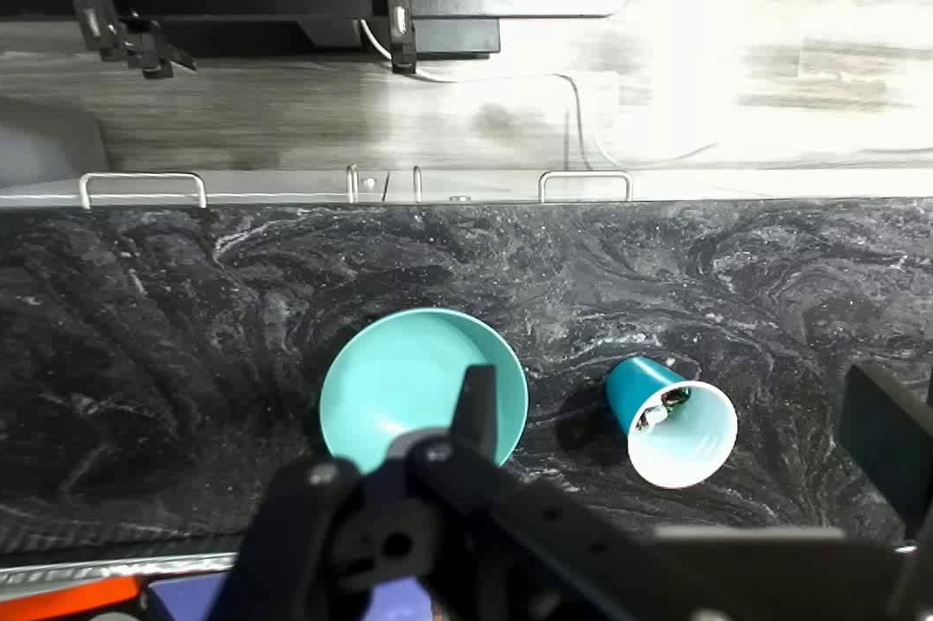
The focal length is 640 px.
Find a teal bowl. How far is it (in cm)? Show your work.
Pixel: (396, 373)
Endpoints: (321, 395), (525, 382)
Span in pixels = √((525 - 321)² + (395 - 382)²) = 204 px
Real span ≈ 16.9 cm
Distance = focal length · real span / span in pixels = 640 · 16.9 / 204 = 53.0 cm
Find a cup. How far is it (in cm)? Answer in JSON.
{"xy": [676, 414], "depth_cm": 61.3}
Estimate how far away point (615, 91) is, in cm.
127.8
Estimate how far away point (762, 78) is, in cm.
132.6
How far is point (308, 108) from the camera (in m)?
1.181
